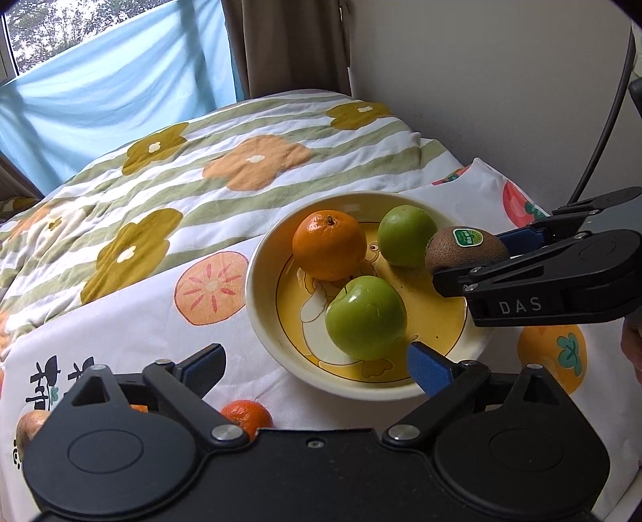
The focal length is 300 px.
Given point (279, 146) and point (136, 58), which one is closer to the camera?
point (279, 146)

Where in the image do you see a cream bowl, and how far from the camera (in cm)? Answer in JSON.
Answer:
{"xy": [261, 289], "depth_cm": 23.3}

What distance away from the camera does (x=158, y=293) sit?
0.896 feet

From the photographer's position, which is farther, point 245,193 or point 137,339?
point 245,193

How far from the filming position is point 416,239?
0.762 ft

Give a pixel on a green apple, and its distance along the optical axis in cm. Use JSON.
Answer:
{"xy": [365, 317], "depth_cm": 17.5}

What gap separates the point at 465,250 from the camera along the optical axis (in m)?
0.17

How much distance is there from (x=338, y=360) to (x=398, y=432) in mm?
153

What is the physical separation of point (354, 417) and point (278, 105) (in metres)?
1.07

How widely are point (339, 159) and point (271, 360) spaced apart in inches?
24.66

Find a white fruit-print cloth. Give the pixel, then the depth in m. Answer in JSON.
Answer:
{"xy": [133, 321], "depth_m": 0.254}

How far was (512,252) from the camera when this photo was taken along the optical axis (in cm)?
18.2

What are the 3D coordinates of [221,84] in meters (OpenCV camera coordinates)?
(-0.461, -0.953, 1.188)

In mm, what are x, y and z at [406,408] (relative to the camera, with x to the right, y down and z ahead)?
(64, 91, 190)

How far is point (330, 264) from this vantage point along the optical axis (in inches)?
9.08

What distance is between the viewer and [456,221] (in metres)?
0.25

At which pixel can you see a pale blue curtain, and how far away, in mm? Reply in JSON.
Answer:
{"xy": [120, 88], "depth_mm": 949}

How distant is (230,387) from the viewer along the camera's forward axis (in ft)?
0.69

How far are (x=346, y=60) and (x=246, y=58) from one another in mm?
456

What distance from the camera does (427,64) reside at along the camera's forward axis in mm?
762

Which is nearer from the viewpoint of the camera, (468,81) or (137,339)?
(137,339)
